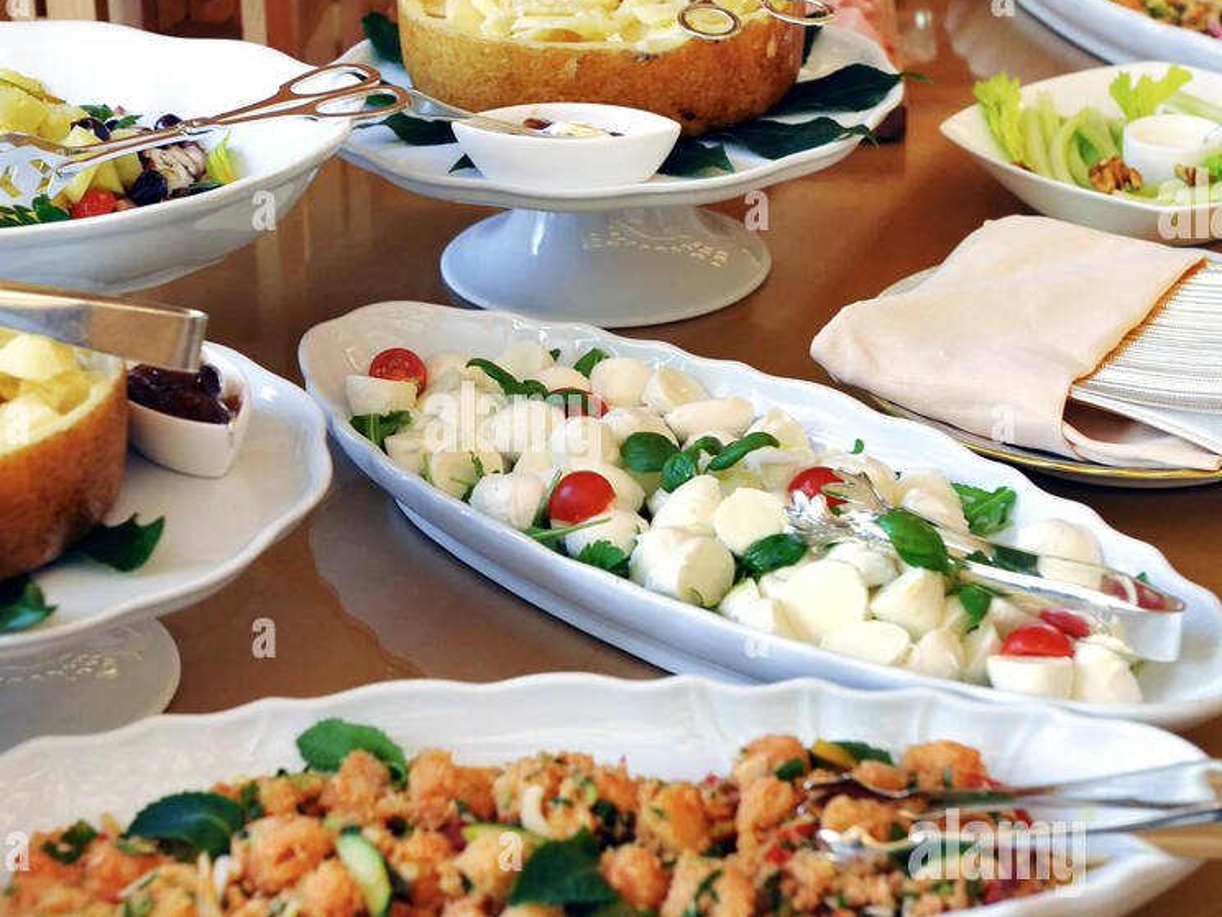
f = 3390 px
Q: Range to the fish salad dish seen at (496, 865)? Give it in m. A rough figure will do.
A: 1.3
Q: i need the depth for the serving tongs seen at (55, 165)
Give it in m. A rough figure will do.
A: 1.7
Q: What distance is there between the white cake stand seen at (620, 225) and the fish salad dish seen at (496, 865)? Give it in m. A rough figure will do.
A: 0.6
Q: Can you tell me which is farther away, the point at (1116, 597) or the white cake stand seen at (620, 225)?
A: white cake stand seen at (620, 225)
